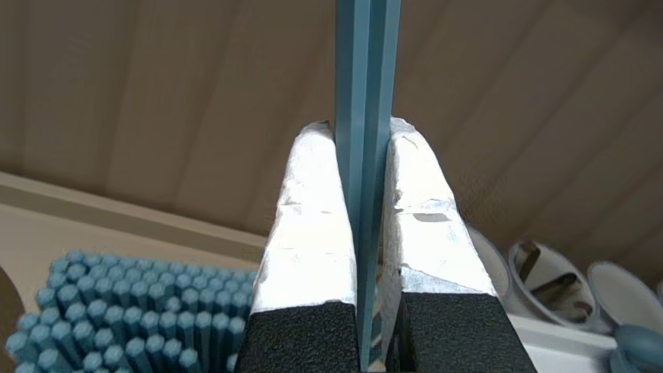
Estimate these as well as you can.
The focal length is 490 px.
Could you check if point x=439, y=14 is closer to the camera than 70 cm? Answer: Yes
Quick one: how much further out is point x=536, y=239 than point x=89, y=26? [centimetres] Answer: About 21 cm
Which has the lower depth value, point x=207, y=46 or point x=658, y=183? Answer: Point x=207, y=46
